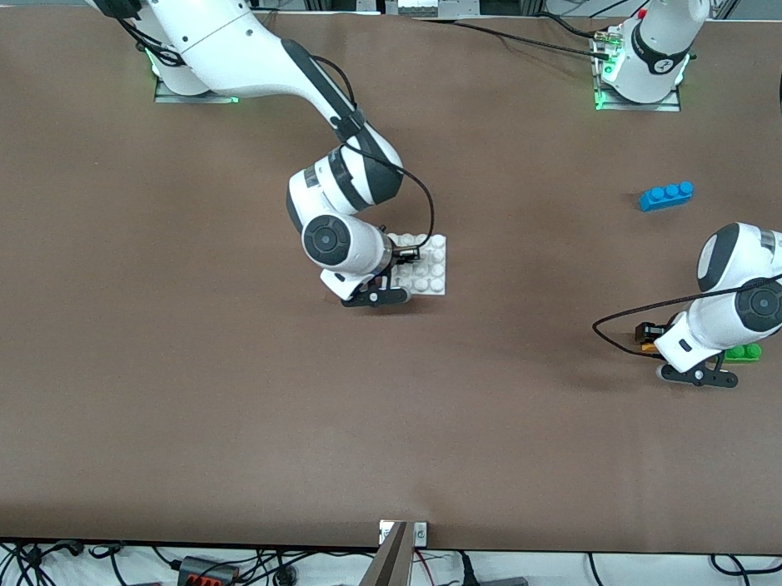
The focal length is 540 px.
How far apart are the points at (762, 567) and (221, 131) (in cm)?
137.8
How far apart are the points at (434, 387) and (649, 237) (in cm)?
55.6
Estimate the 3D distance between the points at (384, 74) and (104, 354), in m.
0.859
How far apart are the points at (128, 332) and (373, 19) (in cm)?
91.9
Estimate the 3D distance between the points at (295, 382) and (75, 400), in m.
0.421
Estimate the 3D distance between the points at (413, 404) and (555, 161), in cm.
61.9
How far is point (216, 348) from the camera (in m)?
1.077
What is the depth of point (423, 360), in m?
1.067
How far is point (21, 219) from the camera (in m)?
1.172
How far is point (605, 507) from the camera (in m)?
0.981
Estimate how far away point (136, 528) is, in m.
0.967
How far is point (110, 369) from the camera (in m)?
1.063
